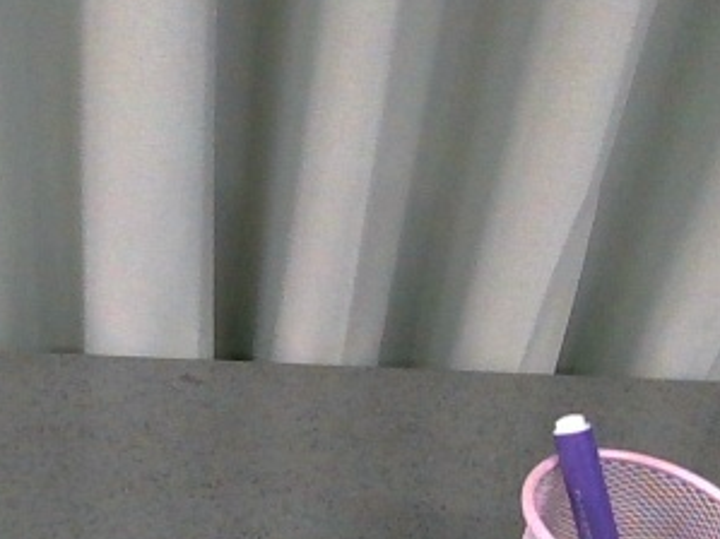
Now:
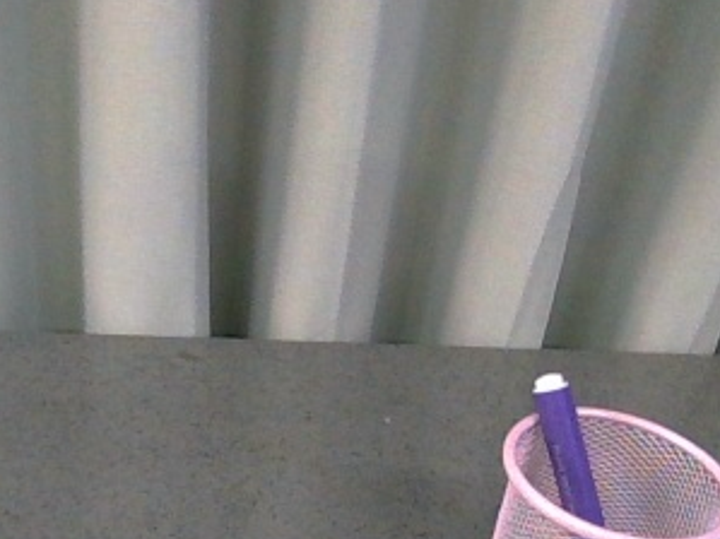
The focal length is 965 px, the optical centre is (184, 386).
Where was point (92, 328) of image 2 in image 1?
[92, 349]
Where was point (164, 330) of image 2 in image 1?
[166, 352]
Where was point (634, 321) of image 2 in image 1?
[650, 345]
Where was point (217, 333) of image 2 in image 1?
[221, 355]
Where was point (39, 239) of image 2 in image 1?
[39, 257]
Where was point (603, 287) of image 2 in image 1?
[618, 311]
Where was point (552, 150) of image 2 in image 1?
[569, 172]
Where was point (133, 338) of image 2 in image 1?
[134, 359]
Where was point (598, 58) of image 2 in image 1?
[618, 79]
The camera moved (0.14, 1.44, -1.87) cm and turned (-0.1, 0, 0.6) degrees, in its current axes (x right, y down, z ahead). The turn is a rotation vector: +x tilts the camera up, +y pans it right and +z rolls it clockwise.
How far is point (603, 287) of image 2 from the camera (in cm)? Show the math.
Match in image 1: (618, 311)
Lens distortion: small
Corrected for the turn = (618, 311) rotated by (0.1, 0, -0.6) degrees = (617, 305)
Parallax in y = 305 - 287 = 18 px
Pixels from centre = 305 - 386 = -81 px
Depth = (focal length · move down - pixels from centre · move ahead) / parallax = (965 · 1.44 - (-81) · (-1.87)) / 18 = (1389.6 - 151.47) / 18 = 1238.13 / 18 = 68.8 cm
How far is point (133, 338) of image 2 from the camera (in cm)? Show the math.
Match in image 1: (134, 359)
Lens distortion: small
Corrected for the turn = (134, 359) rotated by (0.1, 0, -0.6) degrees = (134, 358)
Parallax in y = 358 - 338 = 20 px
Pixels from centre = 358 - 386 = -28 px
Depth = (focal length · move down - pixels from centre · move ahead) / parallax = (965 · 1.44 - (-28) · (-1.87)) / 20 = (1389.6 - 52.36) / 20 = 1337.24 / 20 = 66.9 cm
